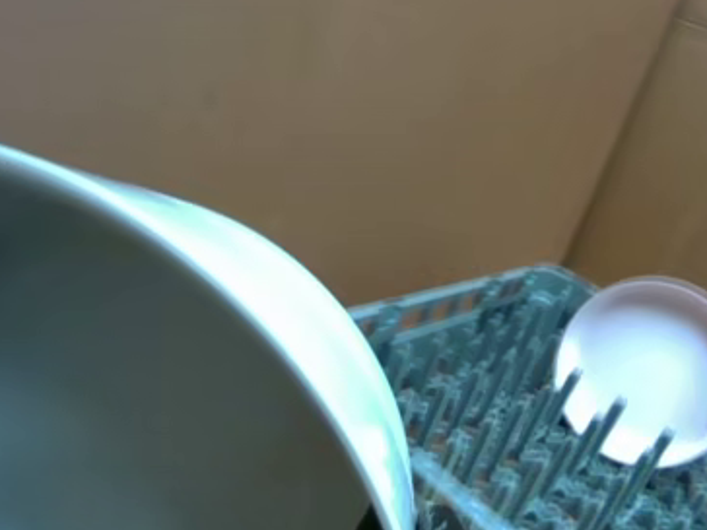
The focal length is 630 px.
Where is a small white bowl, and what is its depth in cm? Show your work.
Position in the image: (653, 342)
Opposite edges: (645, 449), (662, 279)
Apparent size = sqrt((662 - 645)**2 + (449 - 279)**2) = 171 px
True size ~ 17.0 cm
Distance = focal length * true size / apparent size = 630 * 17.0 / 171 = 62.6 cm
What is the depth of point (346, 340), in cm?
10.7
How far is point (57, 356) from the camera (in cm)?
12.4
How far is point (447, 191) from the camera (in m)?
0.831
